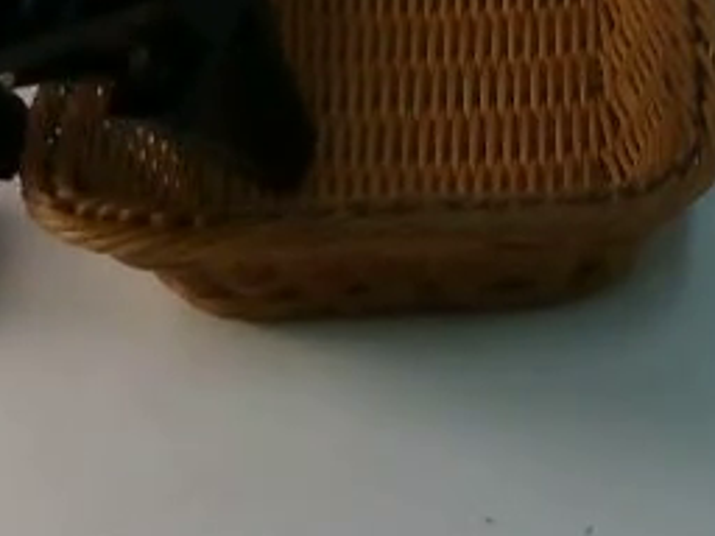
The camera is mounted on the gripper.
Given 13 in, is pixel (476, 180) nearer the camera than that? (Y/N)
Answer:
N.
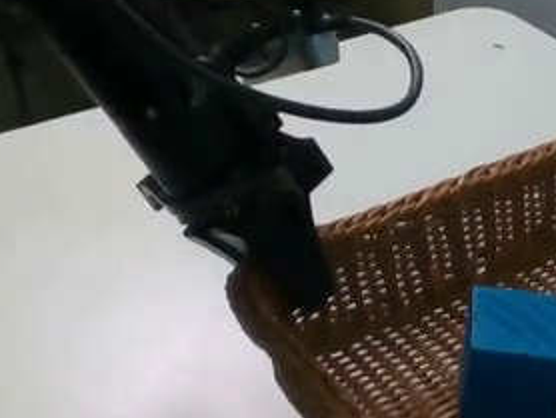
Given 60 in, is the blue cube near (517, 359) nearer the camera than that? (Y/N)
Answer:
Y.
